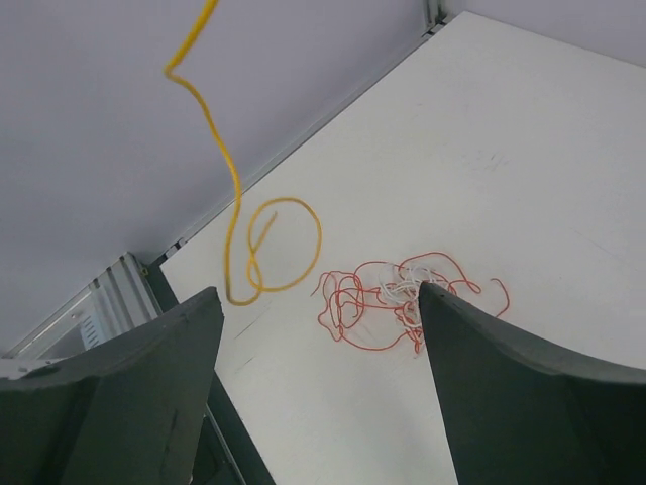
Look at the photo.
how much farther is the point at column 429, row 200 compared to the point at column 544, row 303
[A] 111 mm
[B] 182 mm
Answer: A
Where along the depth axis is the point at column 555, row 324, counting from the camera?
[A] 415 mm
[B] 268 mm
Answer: A
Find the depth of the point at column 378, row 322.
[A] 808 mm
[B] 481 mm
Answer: B
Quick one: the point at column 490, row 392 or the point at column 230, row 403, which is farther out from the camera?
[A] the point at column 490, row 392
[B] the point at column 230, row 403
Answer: B
